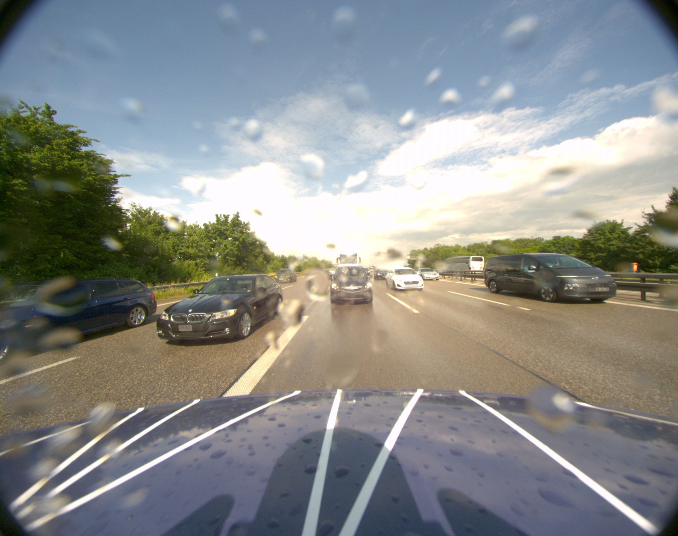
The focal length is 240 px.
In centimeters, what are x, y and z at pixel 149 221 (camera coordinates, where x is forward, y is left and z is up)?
(2464, 1977, 512)

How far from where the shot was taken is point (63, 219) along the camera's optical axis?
11261mm

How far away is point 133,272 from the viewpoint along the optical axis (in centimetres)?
1656

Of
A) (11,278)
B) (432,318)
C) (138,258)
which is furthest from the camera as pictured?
(138,258)

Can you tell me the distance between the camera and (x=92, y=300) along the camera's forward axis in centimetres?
568

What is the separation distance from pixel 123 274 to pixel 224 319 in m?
14.3

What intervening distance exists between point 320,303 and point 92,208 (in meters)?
12.8

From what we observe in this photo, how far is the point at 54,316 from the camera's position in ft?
15.9

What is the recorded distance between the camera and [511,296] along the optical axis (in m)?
11.8

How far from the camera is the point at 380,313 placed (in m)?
8.59

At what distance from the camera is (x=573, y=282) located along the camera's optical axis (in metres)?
8.71

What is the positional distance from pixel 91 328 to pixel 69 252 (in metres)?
10.6

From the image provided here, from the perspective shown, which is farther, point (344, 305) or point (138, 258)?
point (138, 258)

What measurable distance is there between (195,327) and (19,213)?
44.8ft

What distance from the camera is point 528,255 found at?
240 feet

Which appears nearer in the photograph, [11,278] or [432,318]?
[432,318]

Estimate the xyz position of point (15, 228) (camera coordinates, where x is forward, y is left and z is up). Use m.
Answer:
(10.60, 14.47, 1.85)

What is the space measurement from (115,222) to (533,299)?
69.5 feet

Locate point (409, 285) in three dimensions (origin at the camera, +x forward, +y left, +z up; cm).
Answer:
(1485, -434, -92)

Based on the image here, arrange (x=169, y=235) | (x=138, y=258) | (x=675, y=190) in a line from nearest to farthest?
(x=138, y=258), (x=169, y=235), (x=675, y=190)

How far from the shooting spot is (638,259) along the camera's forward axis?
27285 millimetres

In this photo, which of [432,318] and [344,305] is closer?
[432,318]

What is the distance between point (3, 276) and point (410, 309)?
16.9 m
